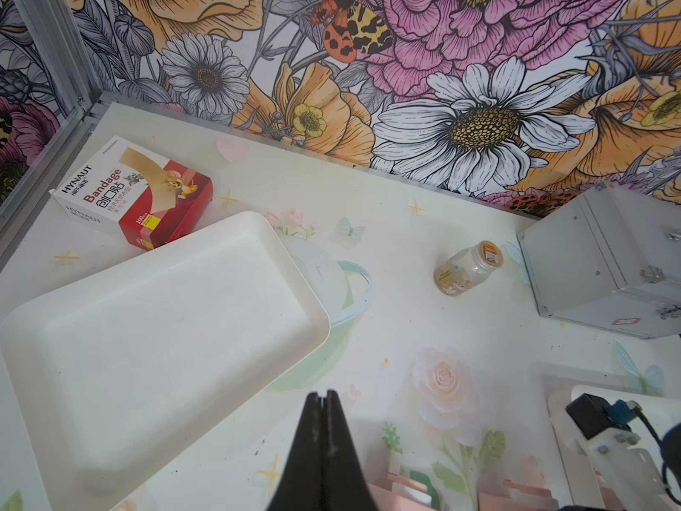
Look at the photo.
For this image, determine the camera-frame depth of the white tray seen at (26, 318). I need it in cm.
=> Approximately 25.7 cm.
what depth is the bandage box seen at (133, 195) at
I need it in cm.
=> Approximately 32.4 cm.
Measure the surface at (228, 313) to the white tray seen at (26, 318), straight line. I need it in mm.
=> Approximately 184 mm.
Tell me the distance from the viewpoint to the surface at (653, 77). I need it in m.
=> Approximately 0.415 m.
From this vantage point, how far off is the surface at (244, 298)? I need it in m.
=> Approximately 0.357 m.
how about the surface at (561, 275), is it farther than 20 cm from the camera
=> Yes.
